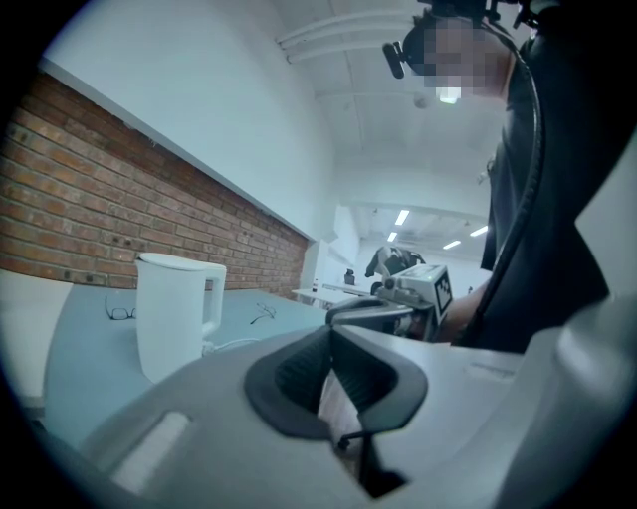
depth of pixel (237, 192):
0.875 metres.
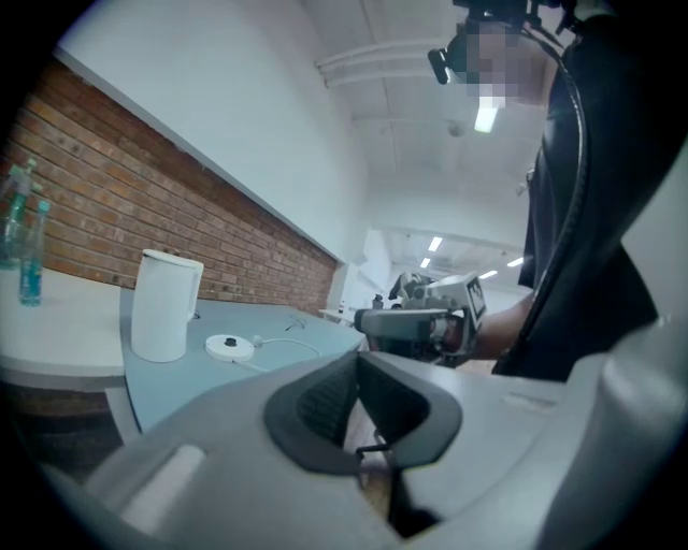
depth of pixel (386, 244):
5.194 metres.
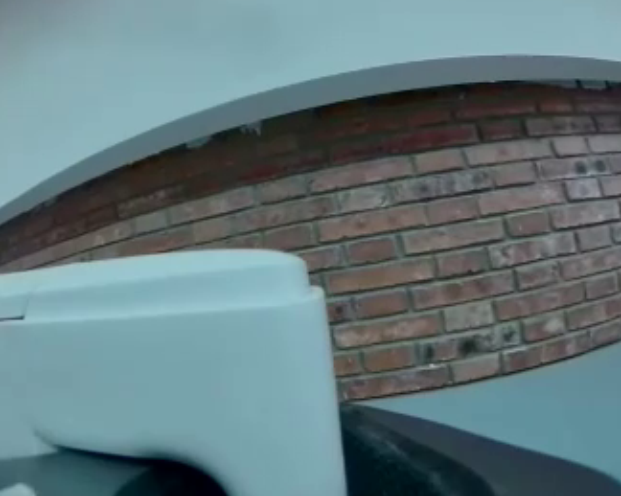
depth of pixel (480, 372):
0.538 metres.
